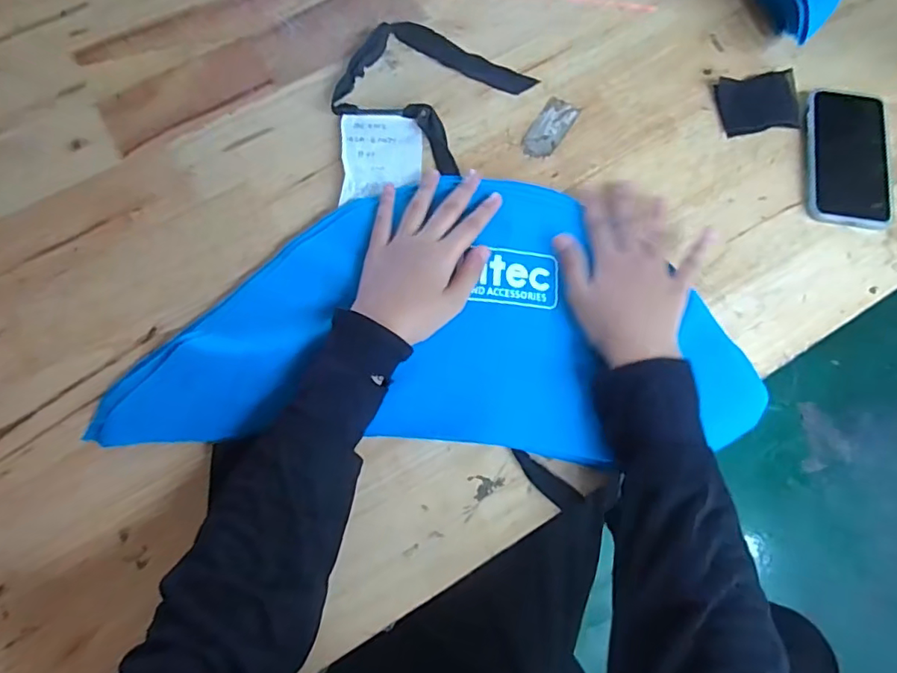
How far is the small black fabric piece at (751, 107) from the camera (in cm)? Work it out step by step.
Edge pixels: (716, 108), (797, 98)
Actual size parallel to the image plane ≈ 8.1 cm
Size in the image = √((797 − 716)² + (108 − 98)²) = 82 px
Focal length ≈ 540 px
Distance = focal length × actual size ÷ size in the image = 540 × 8.1 ÷ 82 = 53.3 cm
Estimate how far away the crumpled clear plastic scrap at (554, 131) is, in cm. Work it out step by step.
Edge pixels: (568, 103), (529, 156)
Actual size parallel to the image plane ≈ 6.5 cm
Size in the image = √((568 − 529)² + (156 − 103)²) = 66 px
Distance = focal length × actual size ÷ size in the image = 540 × 6.5 ÷ 66 = 53.2 cm
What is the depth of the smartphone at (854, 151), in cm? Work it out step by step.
Edge pixels: (848, 93), (848, 226)
Actual size parallel to the image plane ≈ 12.8 cm
Size in the image = 226 − 93 = 133 px
Distance = focal length × actual size ÷ size in the image = 540 × 12.8 ÷ 133 = 52.0 cm
